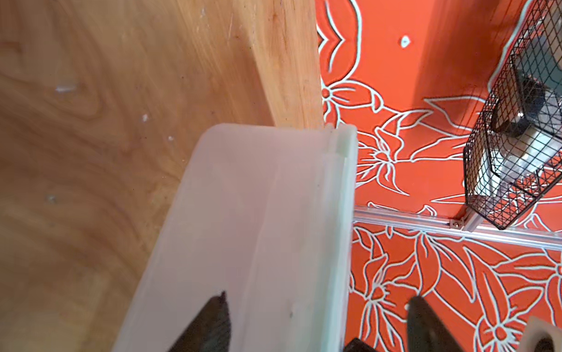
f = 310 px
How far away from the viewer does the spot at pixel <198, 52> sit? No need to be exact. 15 centimetres.
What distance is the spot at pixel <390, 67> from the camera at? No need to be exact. 49 centimetres.
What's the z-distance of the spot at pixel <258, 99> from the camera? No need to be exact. 24 centimetres.
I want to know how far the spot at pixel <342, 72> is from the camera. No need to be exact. 52 centimetres.
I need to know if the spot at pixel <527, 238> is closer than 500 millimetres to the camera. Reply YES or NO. NO.
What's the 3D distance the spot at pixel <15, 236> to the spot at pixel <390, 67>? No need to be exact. 51 centimetres.
